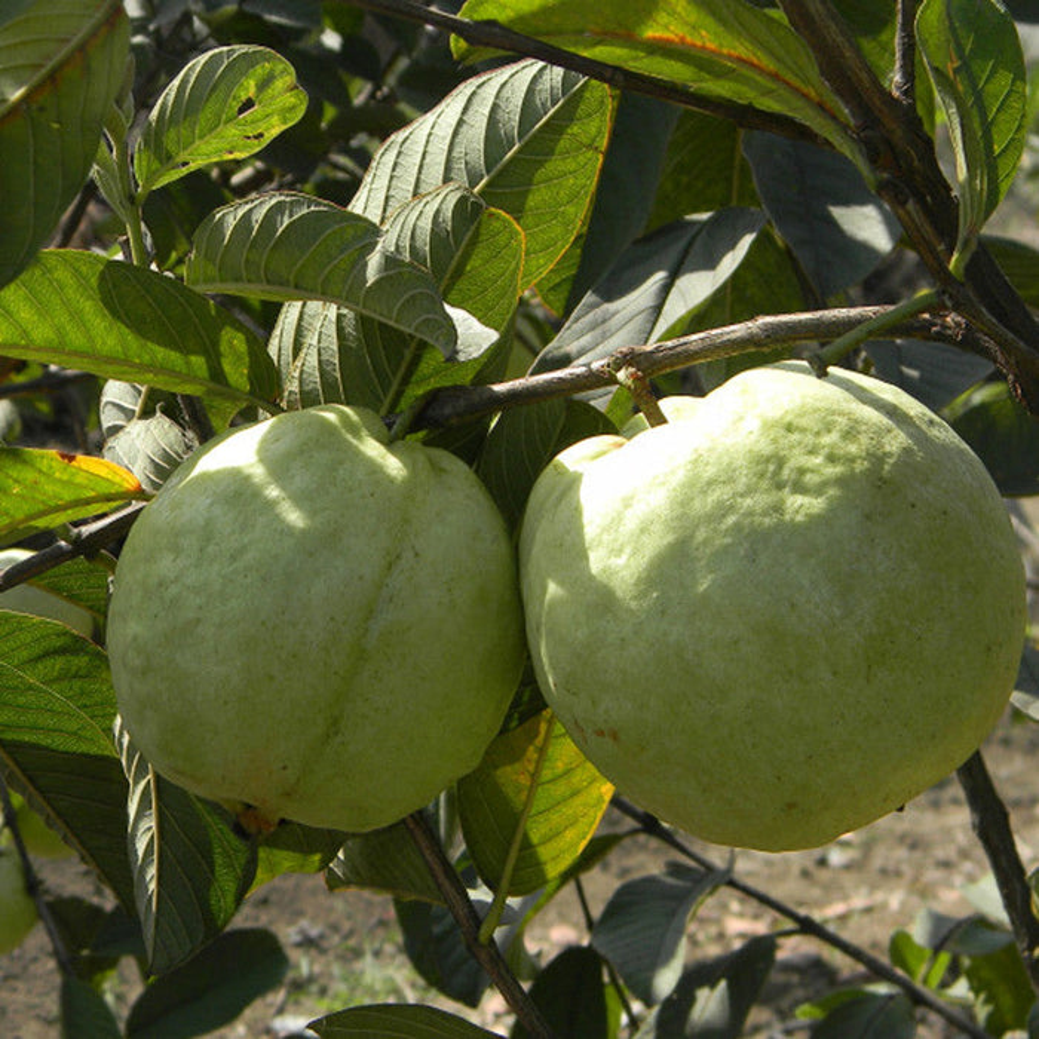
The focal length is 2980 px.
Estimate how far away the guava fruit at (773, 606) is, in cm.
59.9
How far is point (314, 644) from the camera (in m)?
0.62
